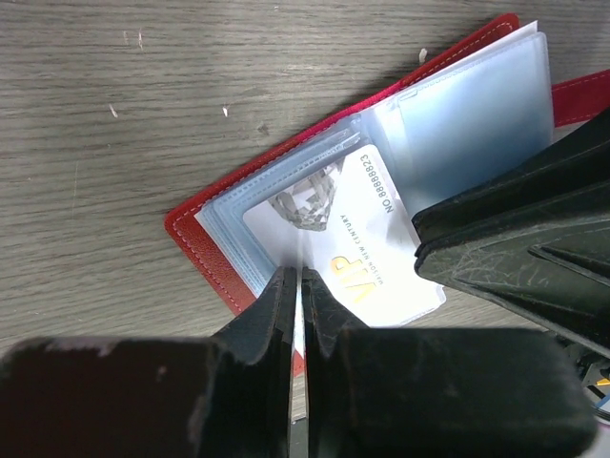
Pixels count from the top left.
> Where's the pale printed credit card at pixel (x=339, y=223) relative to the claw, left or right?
right
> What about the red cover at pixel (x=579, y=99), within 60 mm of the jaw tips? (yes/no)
no
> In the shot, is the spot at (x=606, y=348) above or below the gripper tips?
below
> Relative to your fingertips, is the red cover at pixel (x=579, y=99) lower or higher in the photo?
higher
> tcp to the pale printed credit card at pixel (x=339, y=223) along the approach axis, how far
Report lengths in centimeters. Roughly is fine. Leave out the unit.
1
